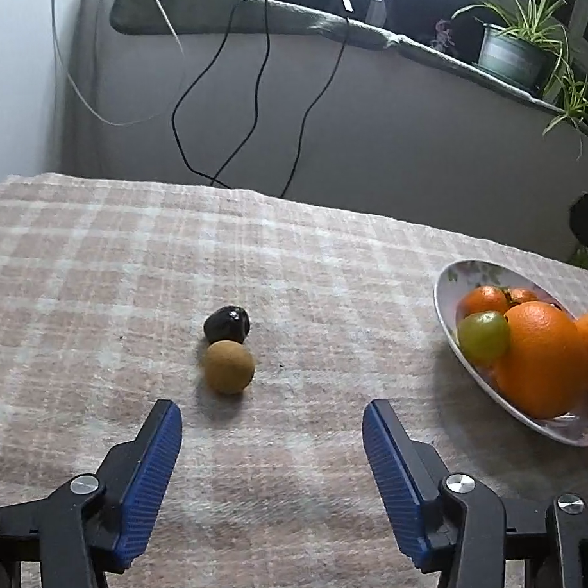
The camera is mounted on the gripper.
**Keeping the green round fruit at column 481, row 332 where it is, which way must the small dark fruit at column 228, row 323 be moved to reach it, right or left?
(a) right
(b) left**
a

**Given that the green round fruit at column 481, row 332 won't move, must the small tan fruit at column 228, row 367 go left or right to reach it?
(a) left
(b) right**
b

**Is the small tan fruit at column 228, row 367 narrow enough for a 0.6 inches grip?
(a) Yes
(b) No**
b

